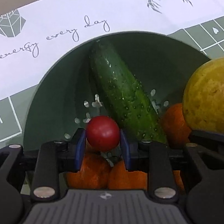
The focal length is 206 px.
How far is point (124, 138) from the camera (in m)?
0.127
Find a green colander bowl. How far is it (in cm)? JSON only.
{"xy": [55, 92], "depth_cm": 17.3}
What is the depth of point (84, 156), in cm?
17.5
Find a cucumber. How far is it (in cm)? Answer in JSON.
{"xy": [123, 95], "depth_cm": 16.6}
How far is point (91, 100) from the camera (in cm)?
23.1
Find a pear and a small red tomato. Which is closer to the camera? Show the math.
Pear: at (221, 95), depth ≈ 12.0 cm
Small red tomato: at (102, 133), depth ≈ 14.7 cm
Compare the depths: 12.0 < 14.7
Closer: pear
